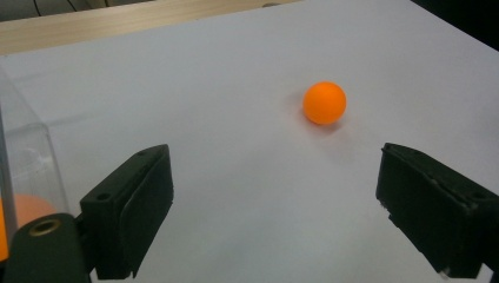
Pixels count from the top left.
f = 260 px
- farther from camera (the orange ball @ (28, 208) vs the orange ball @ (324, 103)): the orange ball @ (324, 103)
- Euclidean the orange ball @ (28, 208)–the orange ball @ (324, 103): 23 cm
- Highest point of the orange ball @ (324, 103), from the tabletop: 4 cm
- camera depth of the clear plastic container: 17 cm
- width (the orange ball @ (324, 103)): 4 cm
